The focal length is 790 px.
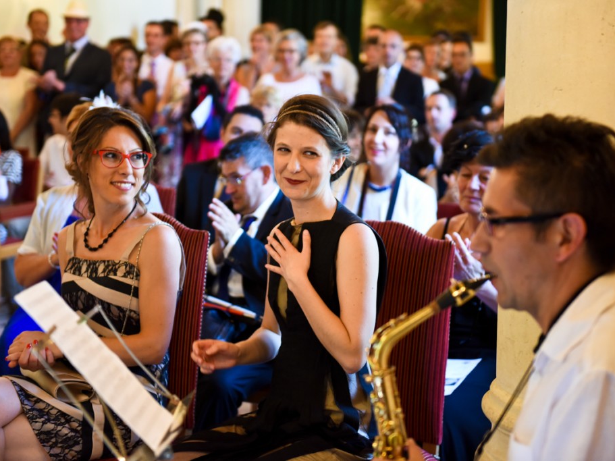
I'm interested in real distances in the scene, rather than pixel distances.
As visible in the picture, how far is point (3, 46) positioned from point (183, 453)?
22.8 feet

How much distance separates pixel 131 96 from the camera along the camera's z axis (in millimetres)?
7508

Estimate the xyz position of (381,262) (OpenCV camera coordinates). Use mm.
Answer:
(190, 84, 2036)

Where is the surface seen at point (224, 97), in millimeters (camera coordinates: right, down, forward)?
(-692, -1108, 6555)

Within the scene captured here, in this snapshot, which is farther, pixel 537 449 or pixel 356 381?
pixel 356 381

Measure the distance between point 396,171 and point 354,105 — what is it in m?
3.57

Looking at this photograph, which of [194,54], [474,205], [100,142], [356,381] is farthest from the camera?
[194,54]

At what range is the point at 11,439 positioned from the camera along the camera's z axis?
6.77 feet

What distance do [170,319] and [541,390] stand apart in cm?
126

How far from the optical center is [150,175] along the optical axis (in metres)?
2.54

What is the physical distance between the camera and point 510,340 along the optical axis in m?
2.03

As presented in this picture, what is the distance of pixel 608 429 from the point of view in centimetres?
118

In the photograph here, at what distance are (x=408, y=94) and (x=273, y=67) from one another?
132cm

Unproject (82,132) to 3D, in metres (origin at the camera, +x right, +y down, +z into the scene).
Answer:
(-0.71, -0.31, 2.48)

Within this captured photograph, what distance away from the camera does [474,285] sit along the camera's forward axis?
4.55 ft

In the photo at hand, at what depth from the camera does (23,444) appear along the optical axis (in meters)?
2.07

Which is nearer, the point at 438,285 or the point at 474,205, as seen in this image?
the point at 438,285

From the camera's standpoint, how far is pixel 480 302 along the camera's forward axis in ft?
9.36

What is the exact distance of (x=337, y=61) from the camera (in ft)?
25.0

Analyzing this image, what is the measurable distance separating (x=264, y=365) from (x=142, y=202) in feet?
2.87

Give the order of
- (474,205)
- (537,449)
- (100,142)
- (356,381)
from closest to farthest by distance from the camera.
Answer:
1. (537,449)
2. (356,381)
3. (100,142)
4. (474,205)

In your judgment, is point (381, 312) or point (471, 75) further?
point (471, 75)

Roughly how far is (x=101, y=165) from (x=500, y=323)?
1277 millimetres
